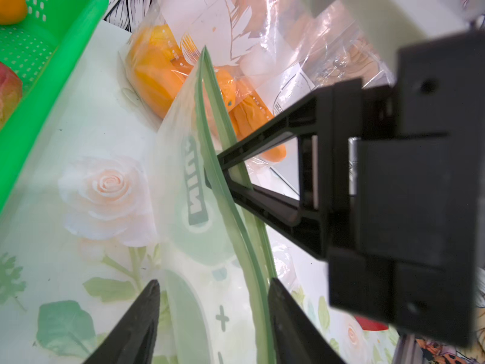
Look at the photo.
1. left or right for the green basket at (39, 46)
Answer in a sentence.
To line up with the green basket, the gripper must shift left.
2. How far is the green basket beyond where the jaws currently end, along the gripper axis? [m] Answer in a sentence.
Measured along the approach axis, the fingertips are short of the green basket by 0.244 m.
3. As seen by the hand camera, should the hand move up or down to line up on the green basket? Answer in a sentence.
In the camera picture, the jaws need to travel toward the green basket by going up.
